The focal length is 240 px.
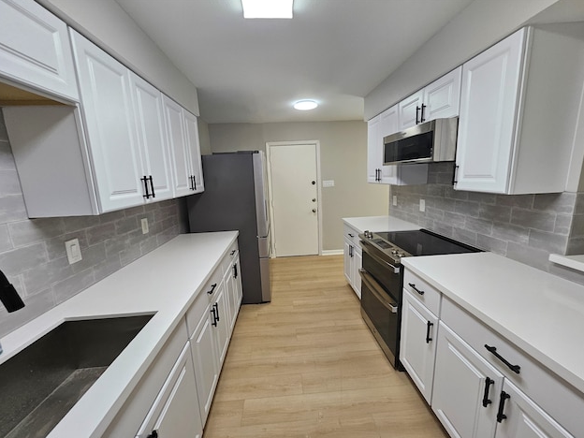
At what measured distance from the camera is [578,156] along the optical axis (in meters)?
1.25

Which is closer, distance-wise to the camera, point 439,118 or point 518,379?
point 518,379

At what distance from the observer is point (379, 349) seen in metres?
2.12

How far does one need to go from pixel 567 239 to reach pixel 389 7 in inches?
61.8

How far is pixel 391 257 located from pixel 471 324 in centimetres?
68

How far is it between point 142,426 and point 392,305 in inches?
62.3

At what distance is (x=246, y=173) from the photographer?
105 inches

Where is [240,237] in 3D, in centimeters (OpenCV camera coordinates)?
(-58, 21, 279)

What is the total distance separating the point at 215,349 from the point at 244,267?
121 centimetres

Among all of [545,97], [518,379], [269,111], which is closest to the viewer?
[518,379]

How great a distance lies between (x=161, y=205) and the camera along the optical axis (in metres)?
2.32

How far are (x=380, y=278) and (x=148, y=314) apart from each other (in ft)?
5.42

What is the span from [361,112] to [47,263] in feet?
12.8

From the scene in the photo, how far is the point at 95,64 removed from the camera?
1144 mm

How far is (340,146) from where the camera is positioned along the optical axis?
430cm

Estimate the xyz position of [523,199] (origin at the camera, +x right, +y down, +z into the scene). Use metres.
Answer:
(1.39, -0.11, 1.48)

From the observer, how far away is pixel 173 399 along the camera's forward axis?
1.04m

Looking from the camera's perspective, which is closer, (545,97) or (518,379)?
(518,379)

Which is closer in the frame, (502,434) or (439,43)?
(502,434)

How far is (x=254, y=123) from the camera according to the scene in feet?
13.6

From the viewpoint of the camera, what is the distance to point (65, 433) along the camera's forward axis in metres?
0.59

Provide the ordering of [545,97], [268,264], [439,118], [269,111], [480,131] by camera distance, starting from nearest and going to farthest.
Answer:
[545,97], [480,131], [439,118], [268,264], [269,111]
